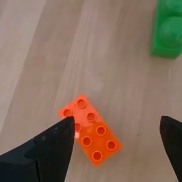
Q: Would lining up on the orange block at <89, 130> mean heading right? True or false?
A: False
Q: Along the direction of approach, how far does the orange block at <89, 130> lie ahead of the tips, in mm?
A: 42 mm
